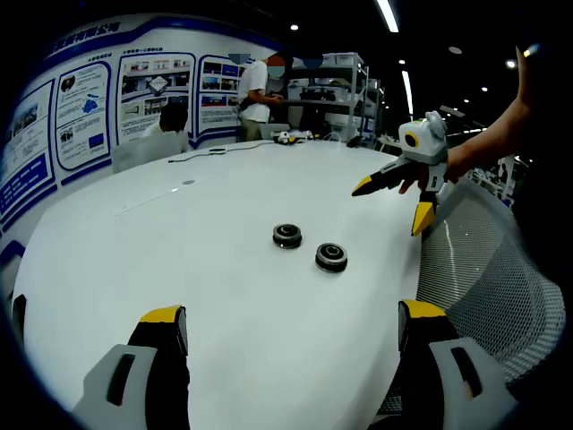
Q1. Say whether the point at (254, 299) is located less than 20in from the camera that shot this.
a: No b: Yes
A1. b

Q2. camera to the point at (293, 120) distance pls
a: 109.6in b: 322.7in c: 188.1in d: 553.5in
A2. a

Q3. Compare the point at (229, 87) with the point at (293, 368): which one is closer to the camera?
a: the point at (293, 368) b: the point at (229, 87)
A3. a

